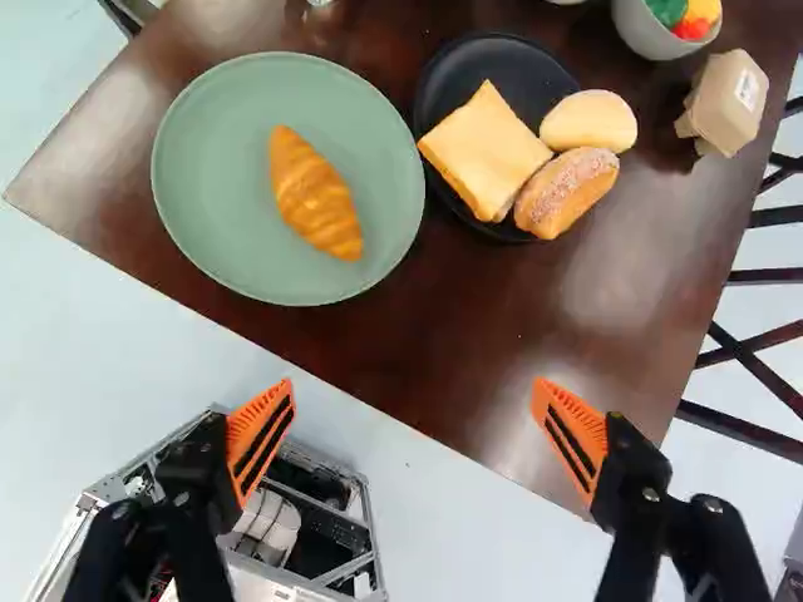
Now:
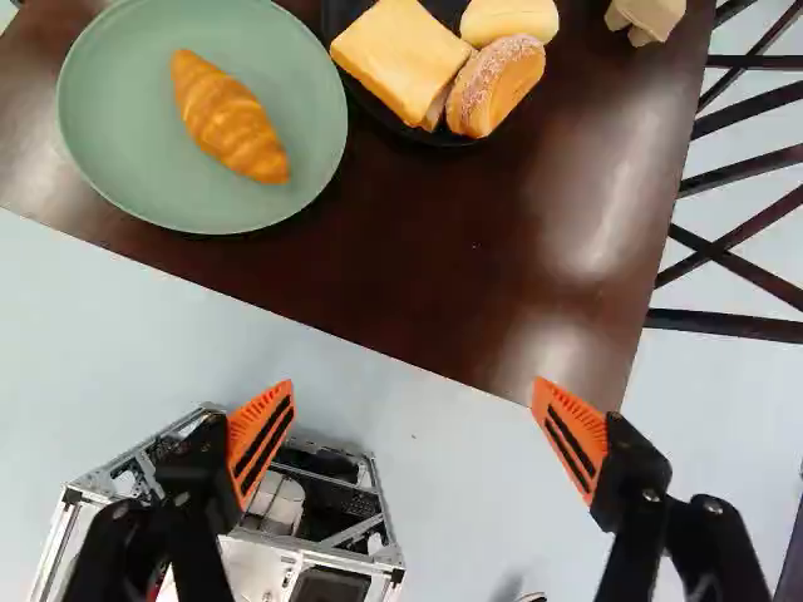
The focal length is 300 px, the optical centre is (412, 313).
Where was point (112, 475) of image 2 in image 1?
[124, 481]
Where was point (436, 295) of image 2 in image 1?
[477, 380]
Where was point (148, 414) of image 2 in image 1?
[157, 407]
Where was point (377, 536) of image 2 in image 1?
[365, 575]
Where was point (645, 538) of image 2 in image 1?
on the gripper
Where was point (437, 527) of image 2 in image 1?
[417, 561]
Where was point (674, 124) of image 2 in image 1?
[724, 235]
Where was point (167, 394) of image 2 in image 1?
[178, 390]
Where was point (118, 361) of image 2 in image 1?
[137, 351]
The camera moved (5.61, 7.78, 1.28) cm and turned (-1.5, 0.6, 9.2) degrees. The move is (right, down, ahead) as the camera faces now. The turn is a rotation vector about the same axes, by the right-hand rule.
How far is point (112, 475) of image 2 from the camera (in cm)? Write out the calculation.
Match in image 1: (124, 481)
Lens distortion: too large to triangulate
Depth by eye ≈ 48.2 cm
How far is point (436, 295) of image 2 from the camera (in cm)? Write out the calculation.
Match in image 1: (477, 380)
Lens distortion: small
With the camera's turn undone = (477, 380) rotated by (1.5, -0.6, -9.2) degrees = (483, 361)
Disparity in y = 361 - 295 = 66 px
Pixels from centre = 361 - 313 = 48 px
Depth = (focal length * move down - pixels from centre * move ahead) / disparity = (300 * 7.78 - 48 * 1.28) / 66 = (2334 - 61.44) / 66 = 2272.56 / 66 = 34.4 cm
